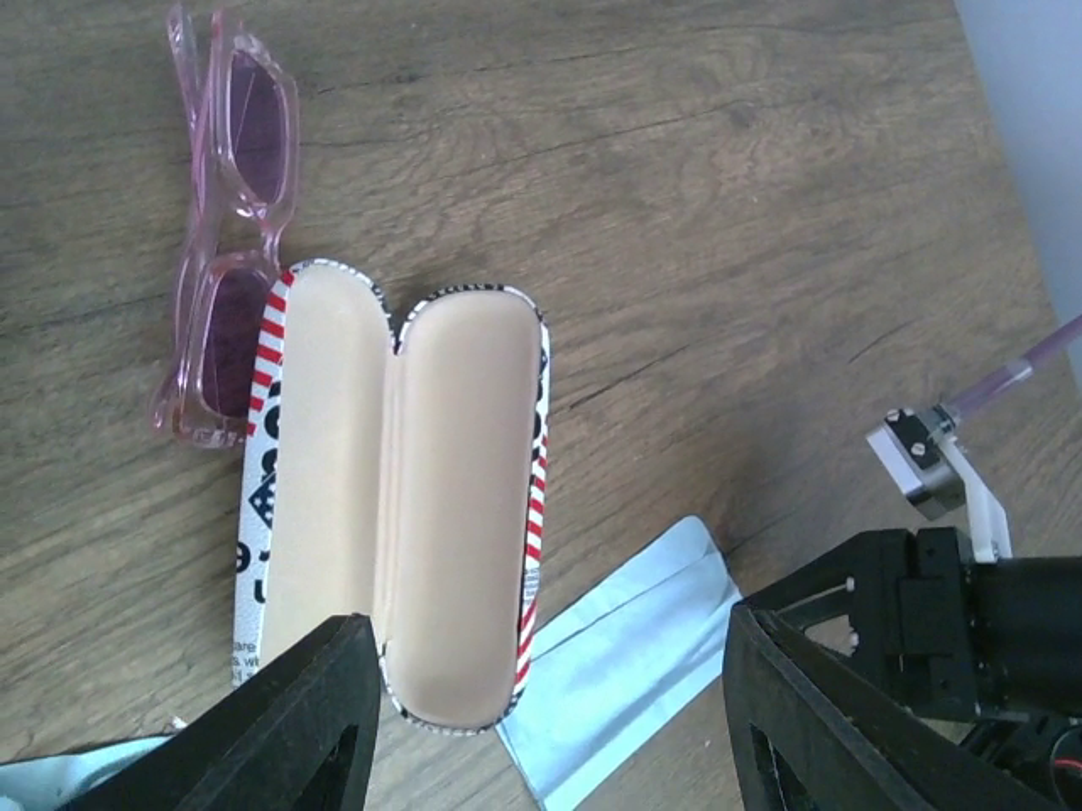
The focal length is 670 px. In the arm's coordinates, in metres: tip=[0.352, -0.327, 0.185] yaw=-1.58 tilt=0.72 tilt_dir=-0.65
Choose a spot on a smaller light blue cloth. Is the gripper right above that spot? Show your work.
Smaller light blue cloth: at (39, 784)
Where the gripper would land: (336, 557)
Offset right in the picture ≈ -0.085 m
Offset up in the picture ≈ -0.064 m
Picture right, in the arm's axes = (cos(yaw), sin(yaw)) = (cos(-1.58), sin(-1.58)) = (-0.009, -1.000)
Picture up, in the arm's axes = (-sin(yaw), cos(yaw)) = (1.000, -0.009)
Move = offset right × picture right + offset up × picture up = -0.085 × (-0.009, -1.000) + (-0.064) × (1.000, -0.009) = (-0.063, 0.086) m
New position = tip + move = (0.352, -0.327) + (-0.063, 0.086) = (0.289, -0.241) m
Distance to move = √((-0.063)² + 0.086²) = 0.107 m
Lined up (within 0.02 m)? 0.107 ≥ 0.02, so no
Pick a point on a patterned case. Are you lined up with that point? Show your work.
Patterned case: at (261, 451)
Where the gripper would land: (336, 557)
Offset right in the picture ≈ -0.030 m
Offset up in the picture ≈ 0.037 m
Picture right, in the arm's axes = (cos(yaw), sin(yaw)) = (cos(-1.58), sin(-1.58)) = (-0.009, -1.000)
Picture up, in the arm's axes = (-sin(yaw), cos(yaw)) = (1.000, -0.009)
Move = offset right × picture right + offset up × picture up = -0.030 × (-0.009, -1.000) + 0.037 × (1.000, -0.009) = (0.037, 0.030) m
New position = tip + move = (0.352, -0.327) + (0.037, 0.030) = (0.389, -0.297) m
Distance to move = √(0.037² + 0.030²) = 0.048 m
Lined up (within 0.02 m)? 0.048 ≥ 0.02, so no
